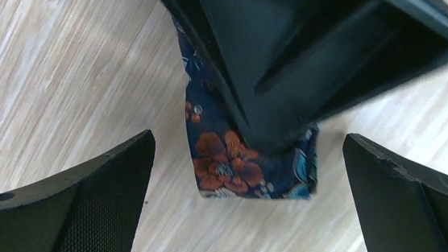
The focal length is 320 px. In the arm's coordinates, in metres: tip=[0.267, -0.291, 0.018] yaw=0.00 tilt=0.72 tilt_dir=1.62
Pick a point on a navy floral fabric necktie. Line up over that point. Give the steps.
Navy floral fabric necktie: pixel (230, 169)
Where the gripper would land: (251, 137)
Error right in the image ≈ -0.007 m
Error up in the image ≈ -0.005 m
Image right, in the arm's axes = (cos(yaw), sin(yaw)) = (cos(0.00), sin(0.00)) = (1.000, 0.000)
Image up, in the arm's axes = (-sin(yaw), cos(yaw)) = (0.000, 1.000)
Move = error right × image right + error up × image up = -0.007 × (1.000, 0.000) + (-0.005) × (0.000, 1.000) = (-0.007, -0.005) m
Goal = tip + move = (0.267, -0.291) + (-0.007, -0.005) = (0.260, -0.296) m
Length of the move = √((-0.007)² + (-0.005)²) = 0.009 m
Lined up before moving (within 0.02 m)? 0.009 < 0.02, so yes
